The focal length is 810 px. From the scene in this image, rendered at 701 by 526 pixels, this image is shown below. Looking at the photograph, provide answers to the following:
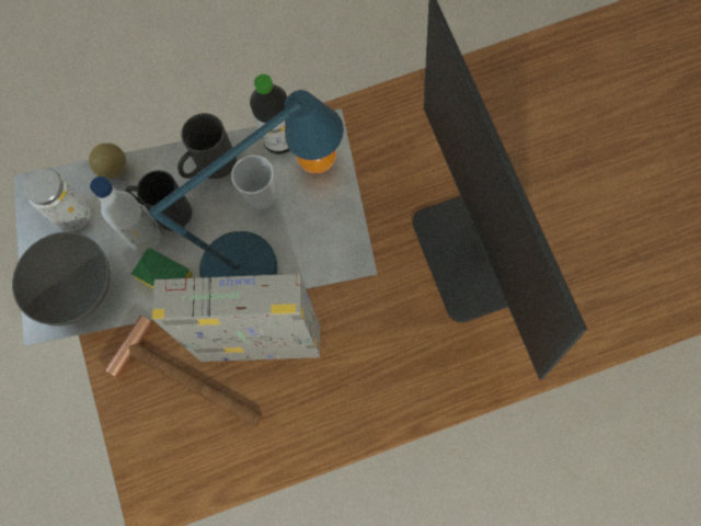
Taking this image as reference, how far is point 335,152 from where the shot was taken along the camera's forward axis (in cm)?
146.8

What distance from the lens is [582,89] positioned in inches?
60.01

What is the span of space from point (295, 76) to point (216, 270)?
1314 mm

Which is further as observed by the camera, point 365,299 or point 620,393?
point 620,393

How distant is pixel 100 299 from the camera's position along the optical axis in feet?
4.51

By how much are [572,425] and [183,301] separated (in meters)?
1.41

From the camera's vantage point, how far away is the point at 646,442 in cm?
217.0

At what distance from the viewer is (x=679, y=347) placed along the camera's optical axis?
224.5 cm

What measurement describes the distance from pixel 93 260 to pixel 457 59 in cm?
75.0

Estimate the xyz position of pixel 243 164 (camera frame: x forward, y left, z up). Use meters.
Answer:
(1.424, 0.187, 0.172)

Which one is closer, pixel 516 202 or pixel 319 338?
pixel 516 202

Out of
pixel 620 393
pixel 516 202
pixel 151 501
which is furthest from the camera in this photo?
pixel 620 393

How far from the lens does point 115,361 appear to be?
4.528 feet

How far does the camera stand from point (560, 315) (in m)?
1.03

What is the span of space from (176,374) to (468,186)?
57.5cm

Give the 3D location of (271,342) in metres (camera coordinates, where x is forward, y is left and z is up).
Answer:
(1.276, 0.125, -0.125)

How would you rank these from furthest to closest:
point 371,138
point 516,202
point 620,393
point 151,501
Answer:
point 620,393, point 371,138, point 151,501, point 516,202

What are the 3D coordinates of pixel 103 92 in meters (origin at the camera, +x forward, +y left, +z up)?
(2.616, 0.796, 0.549)

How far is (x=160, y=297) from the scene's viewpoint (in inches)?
44.62

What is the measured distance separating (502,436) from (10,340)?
1434mm

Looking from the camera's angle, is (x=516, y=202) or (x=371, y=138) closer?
(x=516, y=202)

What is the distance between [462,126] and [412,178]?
30.6 cm

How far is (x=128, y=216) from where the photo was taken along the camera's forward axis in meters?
1.33
